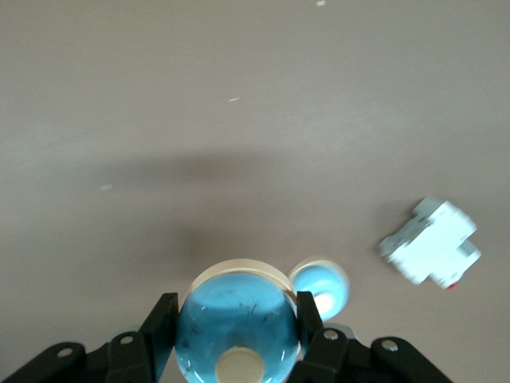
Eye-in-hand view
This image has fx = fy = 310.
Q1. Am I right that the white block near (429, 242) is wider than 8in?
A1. no

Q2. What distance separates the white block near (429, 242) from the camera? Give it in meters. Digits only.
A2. 0.30

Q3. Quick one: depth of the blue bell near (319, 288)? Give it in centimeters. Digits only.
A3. 31

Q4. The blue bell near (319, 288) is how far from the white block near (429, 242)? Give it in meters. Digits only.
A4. 0.12

